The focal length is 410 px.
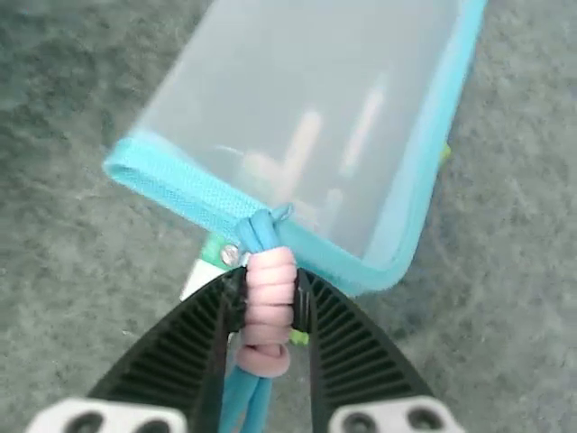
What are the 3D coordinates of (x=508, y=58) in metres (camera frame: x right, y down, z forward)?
(0.134, -0.101, 0.259)

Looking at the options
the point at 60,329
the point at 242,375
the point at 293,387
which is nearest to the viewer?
the point at 242,375

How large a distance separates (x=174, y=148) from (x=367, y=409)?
0.16 m

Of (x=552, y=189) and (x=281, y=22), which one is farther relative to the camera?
(x=552, y=189)

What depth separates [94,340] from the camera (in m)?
0.20

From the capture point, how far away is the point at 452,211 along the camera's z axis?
0.801 feet

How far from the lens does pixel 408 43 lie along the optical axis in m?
0.23

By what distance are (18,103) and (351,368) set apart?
198mm

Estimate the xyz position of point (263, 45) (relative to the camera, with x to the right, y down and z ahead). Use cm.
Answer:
(-1.7, -8.7, 20.7)

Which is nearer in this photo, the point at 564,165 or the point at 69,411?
the point at 69,411

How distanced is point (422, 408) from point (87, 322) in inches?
6.86

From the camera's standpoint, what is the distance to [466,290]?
244mm

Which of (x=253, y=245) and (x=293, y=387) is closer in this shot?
(x=253, y=245)

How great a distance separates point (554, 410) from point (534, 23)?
25.0cm

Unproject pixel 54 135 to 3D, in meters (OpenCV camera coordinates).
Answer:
(-0.117, -0.039, 0.197)

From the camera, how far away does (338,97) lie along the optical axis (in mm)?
216

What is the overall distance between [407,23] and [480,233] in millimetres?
130

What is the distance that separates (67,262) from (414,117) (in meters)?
0.20

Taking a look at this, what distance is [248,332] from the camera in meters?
0.12

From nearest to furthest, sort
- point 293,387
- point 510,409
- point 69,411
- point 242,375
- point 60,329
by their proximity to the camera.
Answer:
1. point 69,411
2. point 242,375
3. point 60,329
4. point 293,387
5. point 510,409

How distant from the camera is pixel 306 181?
208mm

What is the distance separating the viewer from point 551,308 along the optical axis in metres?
0.26

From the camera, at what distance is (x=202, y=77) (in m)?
0.20
